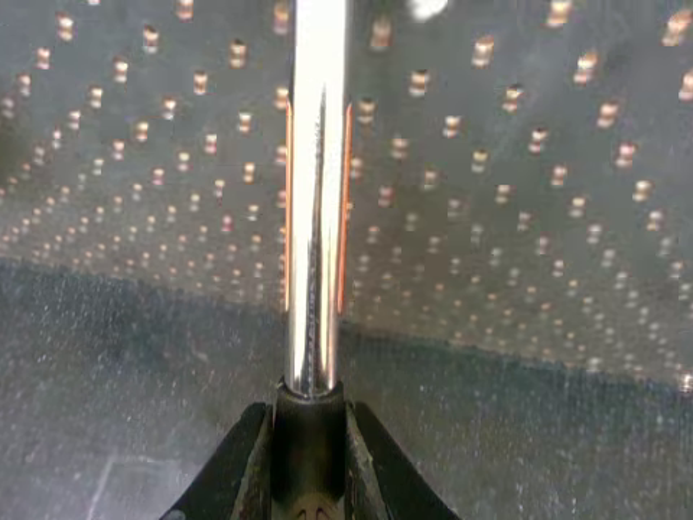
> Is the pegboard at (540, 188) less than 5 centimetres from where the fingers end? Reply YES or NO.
NO
